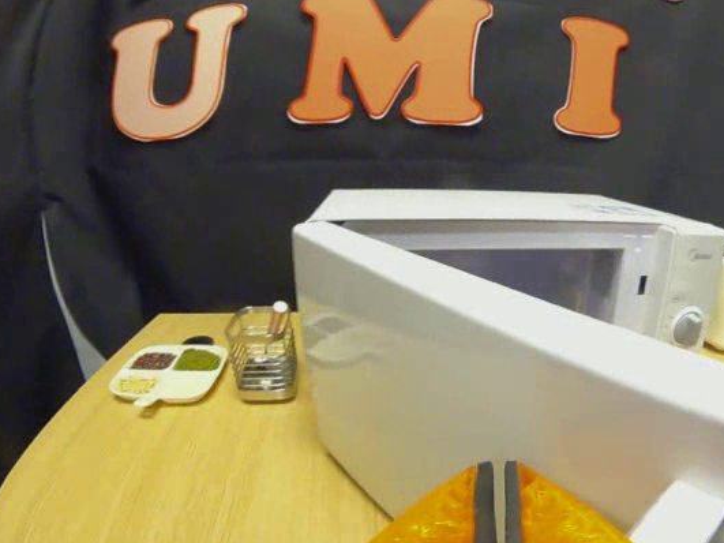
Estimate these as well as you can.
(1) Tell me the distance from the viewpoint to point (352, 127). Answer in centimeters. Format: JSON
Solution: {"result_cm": 77.7}
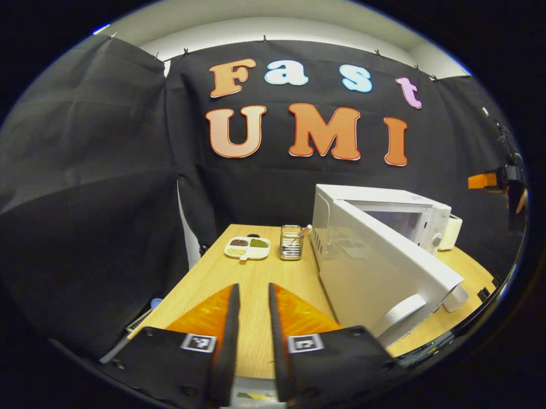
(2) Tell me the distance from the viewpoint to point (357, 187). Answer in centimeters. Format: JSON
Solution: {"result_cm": 64.3}
